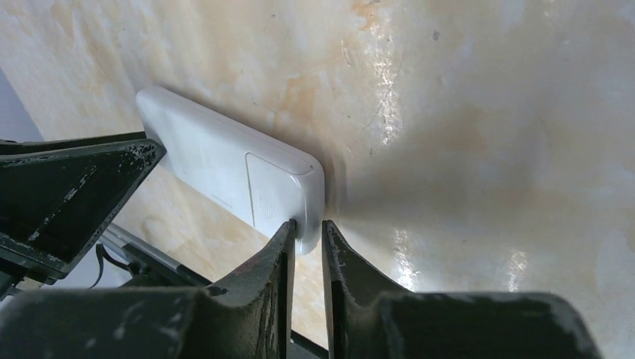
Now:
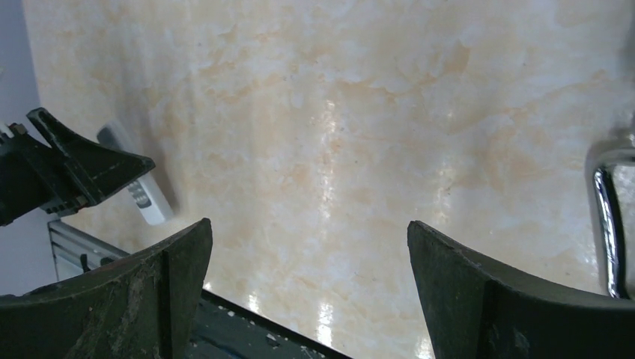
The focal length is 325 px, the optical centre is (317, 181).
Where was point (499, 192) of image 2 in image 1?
out of view
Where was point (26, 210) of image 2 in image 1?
moved
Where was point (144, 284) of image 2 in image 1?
on the gripper
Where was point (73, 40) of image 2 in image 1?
out of view
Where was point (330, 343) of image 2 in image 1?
out of view
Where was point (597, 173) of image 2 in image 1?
out of view
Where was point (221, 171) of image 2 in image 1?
hidden
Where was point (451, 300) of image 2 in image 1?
on the gripper
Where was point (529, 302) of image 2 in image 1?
on the gripper
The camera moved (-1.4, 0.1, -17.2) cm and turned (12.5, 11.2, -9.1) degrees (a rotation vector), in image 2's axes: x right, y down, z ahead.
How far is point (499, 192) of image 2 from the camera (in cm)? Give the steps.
In image 1: out of view, so can't triangulate
Depth by eye ≈ 22.2 cm
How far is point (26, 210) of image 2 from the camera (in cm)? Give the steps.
In image 1: it moved, so can't triangulate
Depth by eye ≈ 29.8 cm
